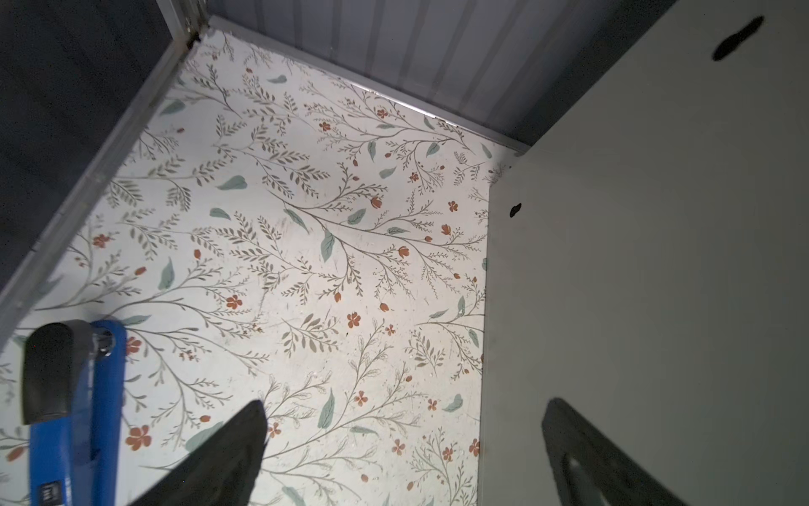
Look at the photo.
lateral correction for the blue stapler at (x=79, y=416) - left
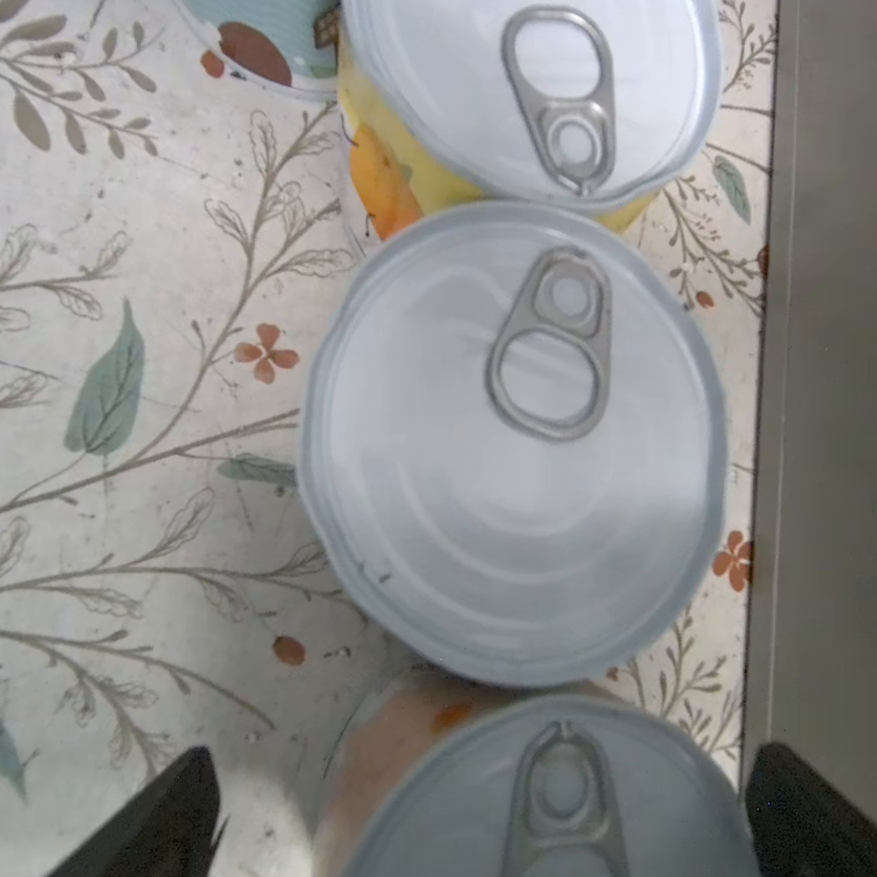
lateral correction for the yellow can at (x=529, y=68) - right
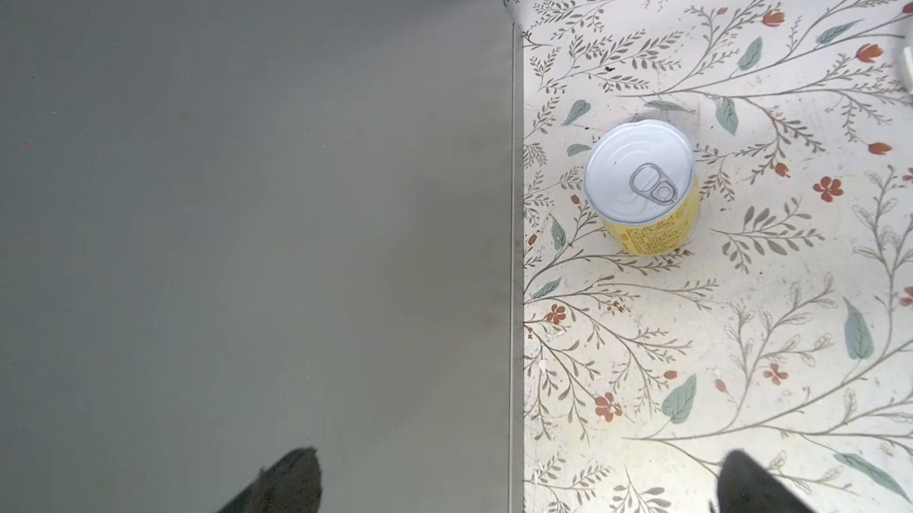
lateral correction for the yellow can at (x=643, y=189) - right
